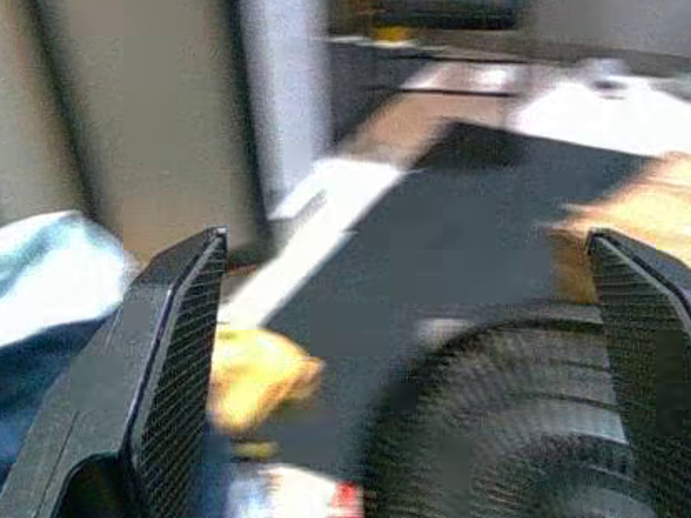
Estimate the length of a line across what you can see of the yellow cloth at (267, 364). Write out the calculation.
Physical size ~ 5.8 cm
Edges: (262, 421), (271, 332)
Size in pixels = sqrt((271 - 262)**2 + (421 - 332)**2) = 89 px
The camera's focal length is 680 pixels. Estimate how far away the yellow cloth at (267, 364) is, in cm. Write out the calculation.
Depth = focal length * physical size / size in pixels = 680 * 5.8 / 89 = 44.3 cm
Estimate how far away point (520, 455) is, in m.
0.425
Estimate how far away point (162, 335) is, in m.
0.081
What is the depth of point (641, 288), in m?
0.094
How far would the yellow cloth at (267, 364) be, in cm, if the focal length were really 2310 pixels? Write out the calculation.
Depth = focal length * physical size / size in pixels = 2310 * 5.8 / 89 = 150.5 cm
